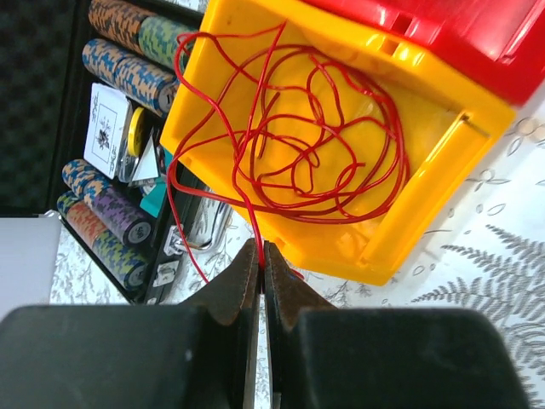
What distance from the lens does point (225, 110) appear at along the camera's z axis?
0.257 metres

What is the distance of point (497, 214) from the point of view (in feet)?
0.638

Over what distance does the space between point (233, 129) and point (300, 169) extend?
6.5 centimetres

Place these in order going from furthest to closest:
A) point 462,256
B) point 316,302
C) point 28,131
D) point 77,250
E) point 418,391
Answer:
point 77,250 → point 28,131 → point 462,256 → point 316,302 → point 418,391

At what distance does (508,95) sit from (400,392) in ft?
0.579

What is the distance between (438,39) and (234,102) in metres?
0.156

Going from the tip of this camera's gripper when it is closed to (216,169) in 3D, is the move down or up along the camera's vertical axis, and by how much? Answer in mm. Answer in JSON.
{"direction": "up", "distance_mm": 44}

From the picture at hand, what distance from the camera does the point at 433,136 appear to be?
0.206m

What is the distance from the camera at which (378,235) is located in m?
0.192

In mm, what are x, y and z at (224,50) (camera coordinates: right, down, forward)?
(-28, -105, 222)

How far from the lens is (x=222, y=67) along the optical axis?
9.08 inches

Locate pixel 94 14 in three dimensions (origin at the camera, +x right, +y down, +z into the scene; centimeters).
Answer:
(-17.5, -19.8, 33.9)

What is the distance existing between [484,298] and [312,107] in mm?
170

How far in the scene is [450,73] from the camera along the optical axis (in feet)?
0.476

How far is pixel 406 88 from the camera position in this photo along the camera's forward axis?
8.00 inches

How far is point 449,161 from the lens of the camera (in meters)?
0.171

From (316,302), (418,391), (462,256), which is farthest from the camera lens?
(462,256)

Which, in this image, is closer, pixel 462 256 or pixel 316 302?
pixel 316 302

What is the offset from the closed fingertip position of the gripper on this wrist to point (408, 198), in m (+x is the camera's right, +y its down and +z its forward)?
(0.079, -0.023, 0.032)

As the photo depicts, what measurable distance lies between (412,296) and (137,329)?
23.0 cm

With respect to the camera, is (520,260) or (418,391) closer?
(418,391)

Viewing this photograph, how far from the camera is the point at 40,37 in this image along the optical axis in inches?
14.11

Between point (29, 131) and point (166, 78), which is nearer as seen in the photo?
point (166, 78)

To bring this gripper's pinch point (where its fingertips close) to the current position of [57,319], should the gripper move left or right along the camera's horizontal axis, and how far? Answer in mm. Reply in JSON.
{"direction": "left", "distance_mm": 19}

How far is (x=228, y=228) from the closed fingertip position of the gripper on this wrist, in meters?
0.174

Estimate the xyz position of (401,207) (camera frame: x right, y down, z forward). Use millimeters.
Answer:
(75, 0, 184)

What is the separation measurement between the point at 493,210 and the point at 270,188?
5.74 inches
